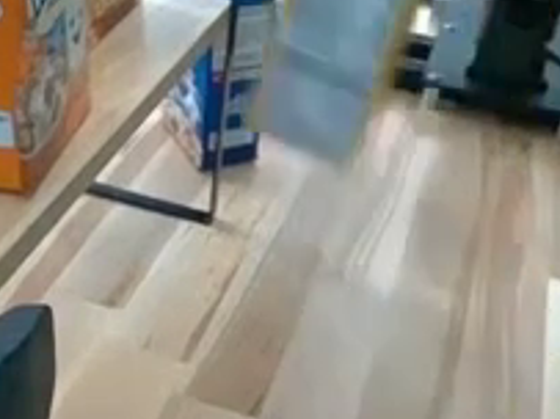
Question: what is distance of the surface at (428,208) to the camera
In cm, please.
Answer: 60.1 centimeters, roughly.

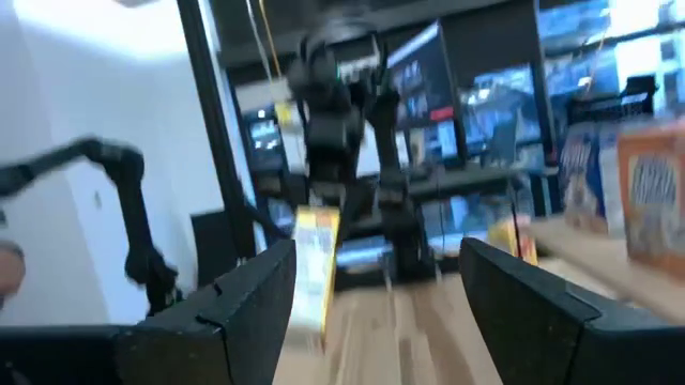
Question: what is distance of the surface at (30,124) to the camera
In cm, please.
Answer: 240.6 centimeters, roughly.

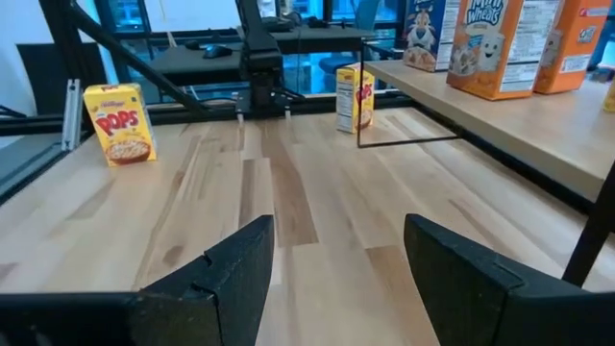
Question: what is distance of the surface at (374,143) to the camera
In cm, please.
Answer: 57.4 centimeters, roughly.

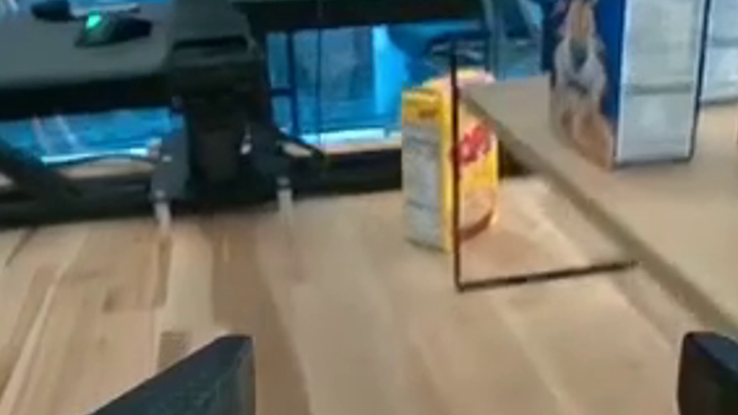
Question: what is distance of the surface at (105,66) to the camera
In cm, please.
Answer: 111.5 centimeters, roughly.

